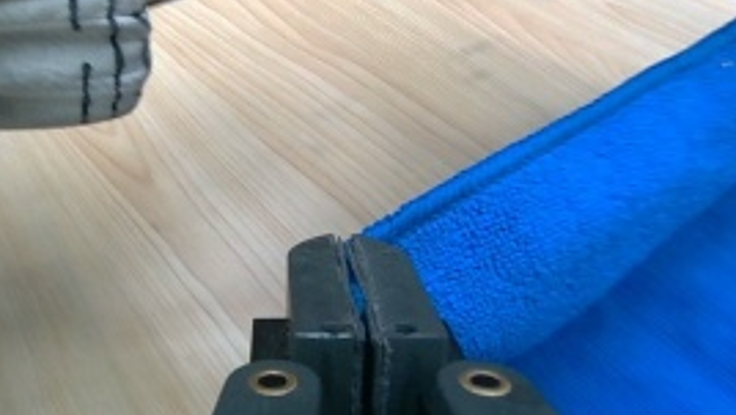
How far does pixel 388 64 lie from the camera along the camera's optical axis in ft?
1.060

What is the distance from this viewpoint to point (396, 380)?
75mm

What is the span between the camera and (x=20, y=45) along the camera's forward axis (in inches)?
5.28

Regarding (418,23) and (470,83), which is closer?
(470,83)

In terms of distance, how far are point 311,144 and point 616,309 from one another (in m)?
0.140

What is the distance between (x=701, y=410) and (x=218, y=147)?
0.676 feet

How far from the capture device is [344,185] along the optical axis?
10.06 inches

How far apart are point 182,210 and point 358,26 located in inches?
6.57

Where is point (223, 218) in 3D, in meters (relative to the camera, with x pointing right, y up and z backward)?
(-0.059, -0.004, -0.237)

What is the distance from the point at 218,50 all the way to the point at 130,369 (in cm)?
19.6

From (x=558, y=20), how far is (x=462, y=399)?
33.7 cm

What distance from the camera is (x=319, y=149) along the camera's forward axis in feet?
0.889

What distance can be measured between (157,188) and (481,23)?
0.697 feet

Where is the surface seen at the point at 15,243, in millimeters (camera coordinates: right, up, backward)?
(-139, -14, -219)

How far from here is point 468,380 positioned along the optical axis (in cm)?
7.1

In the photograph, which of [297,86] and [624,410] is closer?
[624,410]

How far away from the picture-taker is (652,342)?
20.9 cm

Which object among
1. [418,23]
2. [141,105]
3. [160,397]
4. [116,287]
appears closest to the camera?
[160,397]

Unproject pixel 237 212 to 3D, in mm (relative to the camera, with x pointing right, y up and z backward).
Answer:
(-54, -2, -240)

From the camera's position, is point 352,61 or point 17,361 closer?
point 17,361

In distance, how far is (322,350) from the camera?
0.248 ft

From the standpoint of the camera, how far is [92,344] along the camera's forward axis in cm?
19.0

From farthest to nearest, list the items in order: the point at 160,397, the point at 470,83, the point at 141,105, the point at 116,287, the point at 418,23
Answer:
the point at 418,23, the point at 470,83, the point at 141,105, the point at 116,287, the point at 160,397
